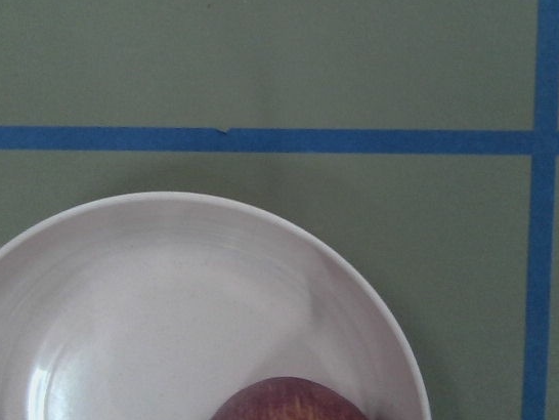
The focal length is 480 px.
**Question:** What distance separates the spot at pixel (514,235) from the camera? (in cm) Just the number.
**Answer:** 19.8

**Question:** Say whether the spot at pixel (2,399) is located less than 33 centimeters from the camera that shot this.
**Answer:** yes

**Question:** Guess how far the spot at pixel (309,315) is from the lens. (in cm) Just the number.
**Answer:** 19.5

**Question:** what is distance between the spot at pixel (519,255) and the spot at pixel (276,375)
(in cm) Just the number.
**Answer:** 11.3

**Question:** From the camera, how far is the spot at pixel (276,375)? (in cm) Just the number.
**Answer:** 19.8

